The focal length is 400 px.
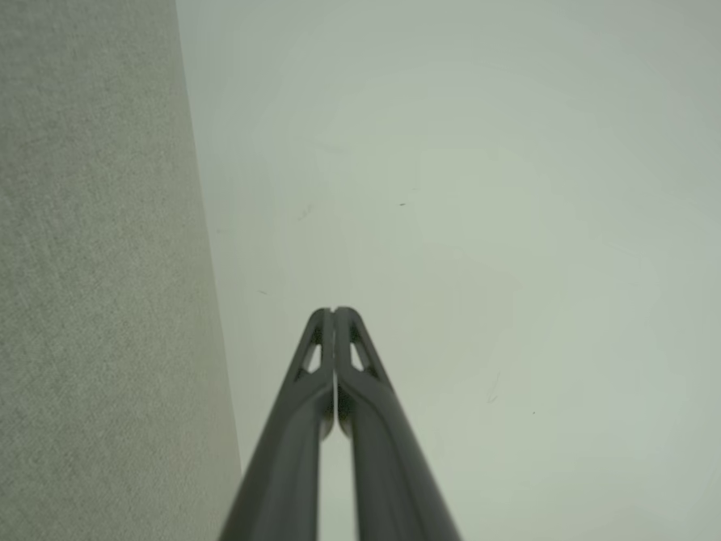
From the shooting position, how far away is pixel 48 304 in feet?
0.449

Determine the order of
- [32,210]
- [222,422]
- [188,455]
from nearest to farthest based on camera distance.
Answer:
[32,210] → [188,455] → [222,422]

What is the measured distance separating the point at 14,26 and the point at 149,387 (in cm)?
18.4

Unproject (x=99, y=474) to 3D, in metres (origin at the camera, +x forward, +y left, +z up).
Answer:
(0.173, 0.121, -0.095)

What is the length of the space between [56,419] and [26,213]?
0.081m

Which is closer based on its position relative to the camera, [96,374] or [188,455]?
[96,374]

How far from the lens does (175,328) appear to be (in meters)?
0.256

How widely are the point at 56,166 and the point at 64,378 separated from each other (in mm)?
83

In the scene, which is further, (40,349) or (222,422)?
(222,422)

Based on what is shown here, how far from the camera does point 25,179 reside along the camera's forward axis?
0.403 feet

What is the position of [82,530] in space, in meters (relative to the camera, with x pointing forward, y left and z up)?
(0.163, 0.123, -0.116)

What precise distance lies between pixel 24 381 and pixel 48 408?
0.060ft

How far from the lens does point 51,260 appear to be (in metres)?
0.137

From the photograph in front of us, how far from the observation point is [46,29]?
129 millimetres

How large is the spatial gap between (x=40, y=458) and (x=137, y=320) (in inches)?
3.19

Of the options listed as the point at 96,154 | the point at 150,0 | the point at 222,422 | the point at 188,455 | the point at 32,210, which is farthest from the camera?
the point at 222,422

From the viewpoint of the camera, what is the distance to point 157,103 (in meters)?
0.217

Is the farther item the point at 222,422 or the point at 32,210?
the point at 222,422

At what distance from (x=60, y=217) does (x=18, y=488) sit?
3.88 inches

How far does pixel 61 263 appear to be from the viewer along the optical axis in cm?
14.2

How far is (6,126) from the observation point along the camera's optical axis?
0.114 meters

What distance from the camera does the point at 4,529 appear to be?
12.2 cm

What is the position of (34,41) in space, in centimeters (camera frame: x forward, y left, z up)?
(12.3, 11.4, 8.1)
